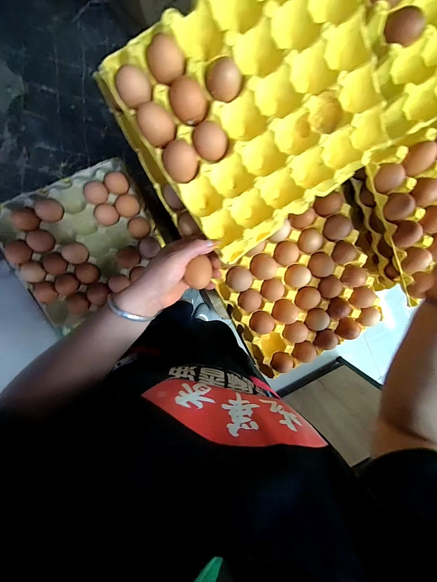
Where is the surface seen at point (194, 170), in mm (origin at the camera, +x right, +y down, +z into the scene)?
(-31, -159, 307)

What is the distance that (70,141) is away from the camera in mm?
1206

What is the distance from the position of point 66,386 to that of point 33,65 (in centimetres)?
179.7

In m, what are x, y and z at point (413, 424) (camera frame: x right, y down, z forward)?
(0.259, 0.178, 0.307)

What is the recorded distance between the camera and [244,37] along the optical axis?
274mm

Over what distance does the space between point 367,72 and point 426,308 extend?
0.321m

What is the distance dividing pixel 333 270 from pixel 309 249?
6.1 centimetres

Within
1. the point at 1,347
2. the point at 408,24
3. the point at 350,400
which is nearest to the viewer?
the point at 408,24

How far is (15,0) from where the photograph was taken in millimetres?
1224

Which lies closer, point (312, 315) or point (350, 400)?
point (312, 315)

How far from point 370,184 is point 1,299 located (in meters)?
1.717

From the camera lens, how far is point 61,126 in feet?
3.960

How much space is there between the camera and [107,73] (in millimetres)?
274

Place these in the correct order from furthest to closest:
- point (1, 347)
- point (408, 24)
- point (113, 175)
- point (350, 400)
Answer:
1. point (1, 347)
2. point (350, 400)
3. point (113, 175)
4. point (408, 24)

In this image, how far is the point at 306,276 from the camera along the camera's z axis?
1.421 feet

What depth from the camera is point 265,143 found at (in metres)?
0.316

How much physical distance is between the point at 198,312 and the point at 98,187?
0.879m

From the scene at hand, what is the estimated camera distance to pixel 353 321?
1.491 feet

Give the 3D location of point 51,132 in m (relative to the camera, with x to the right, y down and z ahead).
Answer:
(-0.873, -0.830, 1.205)

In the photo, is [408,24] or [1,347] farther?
[1,347]

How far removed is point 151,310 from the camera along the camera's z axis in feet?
1.064

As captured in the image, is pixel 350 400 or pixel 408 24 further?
pixel 350 400

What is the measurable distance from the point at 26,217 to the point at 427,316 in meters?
0.687
